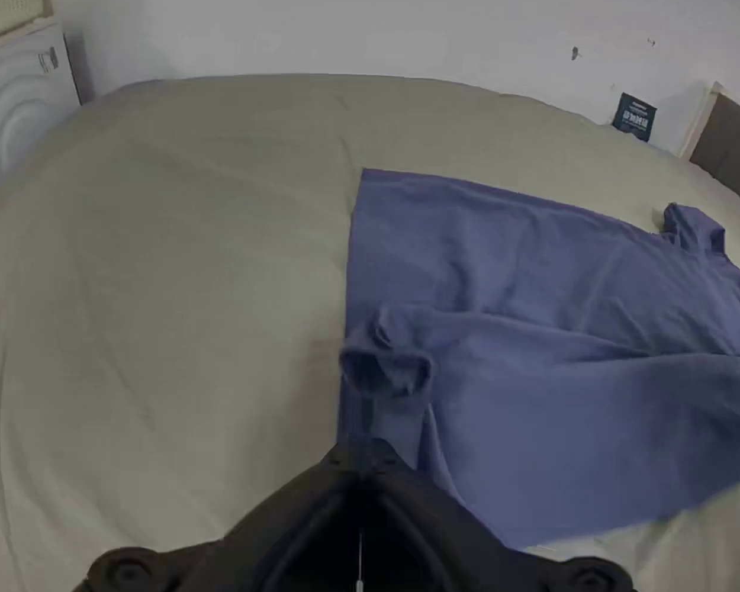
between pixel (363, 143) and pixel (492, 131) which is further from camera Pixel (492, 131).
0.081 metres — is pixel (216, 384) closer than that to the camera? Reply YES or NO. NO.
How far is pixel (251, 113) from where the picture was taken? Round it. 0.50 metres.
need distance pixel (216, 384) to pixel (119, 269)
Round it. 0.16 metres.
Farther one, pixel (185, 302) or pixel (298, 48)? Pixel (298, 48).
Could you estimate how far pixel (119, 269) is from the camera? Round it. 0.24 metres.
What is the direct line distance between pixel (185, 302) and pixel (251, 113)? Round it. 0.43 metres.
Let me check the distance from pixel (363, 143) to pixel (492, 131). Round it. 0.26 metres.
